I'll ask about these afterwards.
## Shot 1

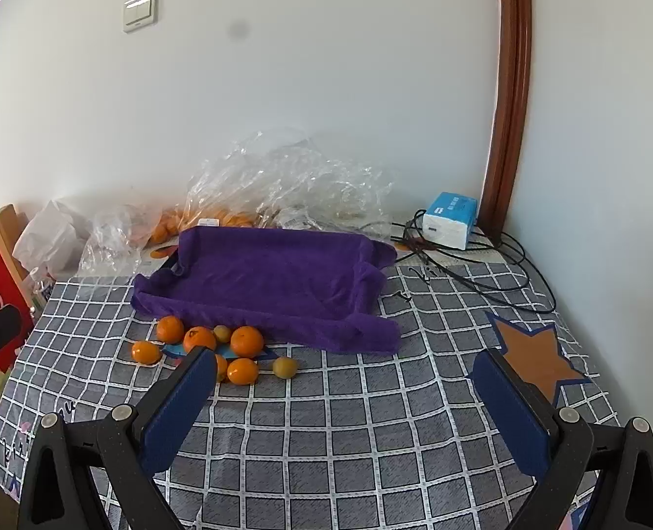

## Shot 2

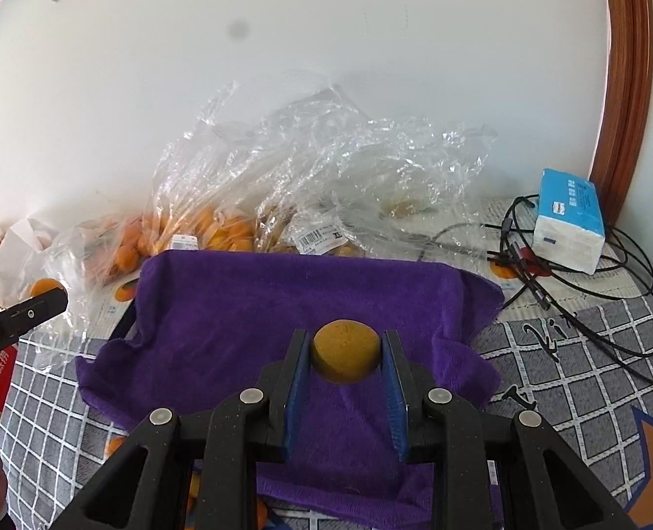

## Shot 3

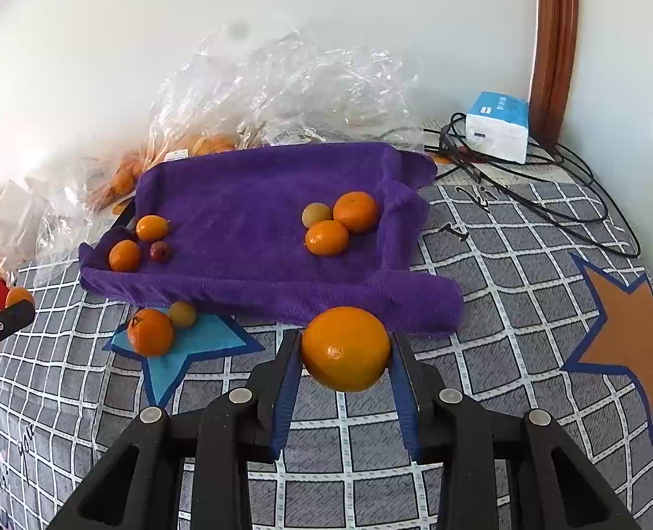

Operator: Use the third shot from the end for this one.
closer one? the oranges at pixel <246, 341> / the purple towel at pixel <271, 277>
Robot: The oranges is in front.
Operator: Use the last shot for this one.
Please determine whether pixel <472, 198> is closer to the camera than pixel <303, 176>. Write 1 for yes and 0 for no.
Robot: 1
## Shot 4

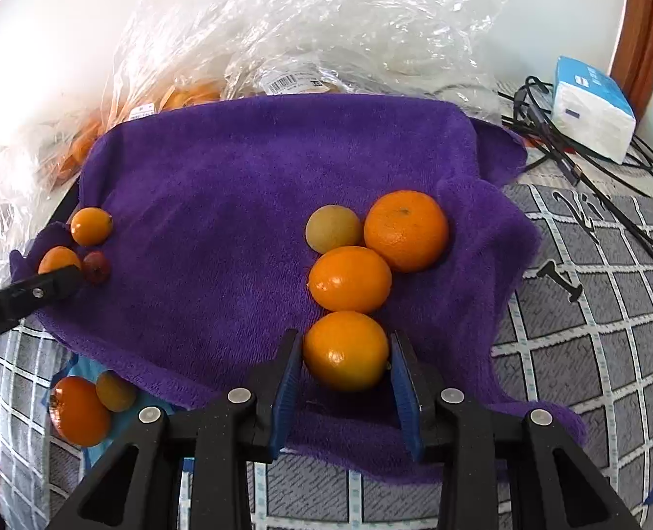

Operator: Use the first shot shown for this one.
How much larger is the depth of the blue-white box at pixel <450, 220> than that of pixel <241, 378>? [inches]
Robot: 8.0 inches, approximately.
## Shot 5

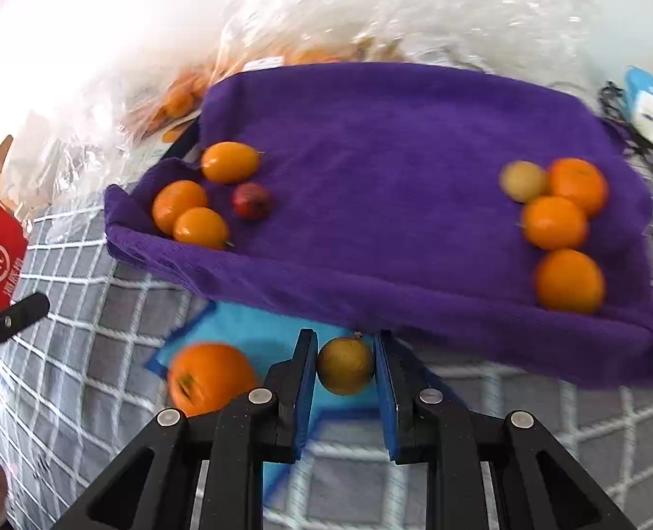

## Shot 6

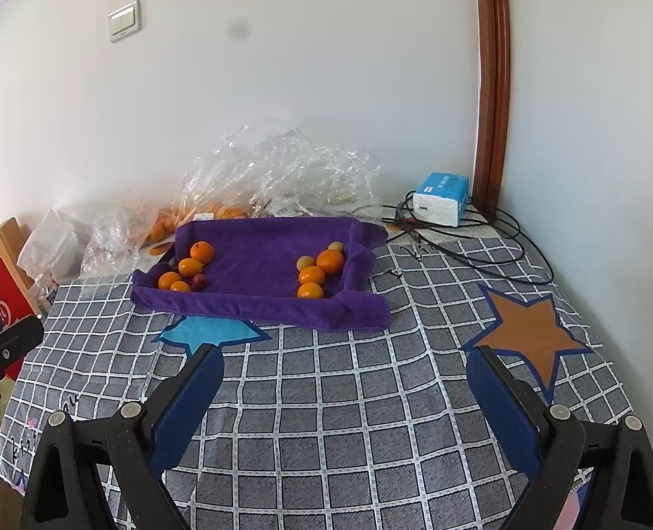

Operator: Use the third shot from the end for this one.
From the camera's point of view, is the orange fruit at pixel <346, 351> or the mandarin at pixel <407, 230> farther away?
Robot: The mandarin, I'd say.
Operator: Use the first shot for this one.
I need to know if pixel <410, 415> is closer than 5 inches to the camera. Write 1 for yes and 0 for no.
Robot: 0
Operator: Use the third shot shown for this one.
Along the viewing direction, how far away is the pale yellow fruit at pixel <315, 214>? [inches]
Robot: 10.8 inches, roughly.
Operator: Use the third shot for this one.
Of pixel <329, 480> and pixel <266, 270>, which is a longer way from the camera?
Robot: Pixel <266, 270> is further.
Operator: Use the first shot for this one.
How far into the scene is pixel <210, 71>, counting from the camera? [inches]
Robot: Close to 19.5 inches.
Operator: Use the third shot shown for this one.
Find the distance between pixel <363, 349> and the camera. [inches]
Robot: That's 4.0 inches.
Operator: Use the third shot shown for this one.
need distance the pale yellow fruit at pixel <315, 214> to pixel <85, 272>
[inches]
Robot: The distance is about 10.4 inches.
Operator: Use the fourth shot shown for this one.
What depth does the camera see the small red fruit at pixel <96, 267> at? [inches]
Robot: The camera is 6.5 inches from the small red fruit at pixel <96, 267>.
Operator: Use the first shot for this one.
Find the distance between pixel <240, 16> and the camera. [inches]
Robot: Pixel <240, 16> sits about 17.0 inches away.
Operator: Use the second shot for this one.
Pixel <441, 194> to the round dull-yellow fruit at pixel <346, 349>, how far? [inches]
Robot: Around 10.7 inches, point to point.
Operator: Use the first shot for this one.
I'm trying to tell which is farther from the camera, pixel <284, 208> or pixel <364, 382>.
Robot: It's pixel <284, 208>.
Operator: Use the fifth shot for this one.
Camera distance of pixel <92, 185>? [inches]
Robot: About 10.0 inches from the camera.
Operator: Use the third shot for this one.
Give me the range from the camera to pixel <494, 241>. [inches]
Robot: Roughly 9.8 inches.
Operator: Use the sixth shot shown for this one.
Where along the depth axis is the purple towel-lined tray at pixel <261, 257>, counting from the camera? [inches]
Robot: Approximately 19.5 inches.
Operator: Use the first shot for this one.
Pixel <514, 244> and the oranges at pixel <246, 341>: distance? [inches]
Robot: Close to 22.7 inches.
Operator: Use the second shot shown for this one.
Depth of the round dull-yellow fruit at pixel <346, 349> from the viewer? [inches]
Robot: Roughly 4.3 inches from the viewpoint.
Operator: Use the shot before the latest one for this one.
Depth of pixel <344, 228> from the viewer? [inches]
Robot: About 6.6 inches.
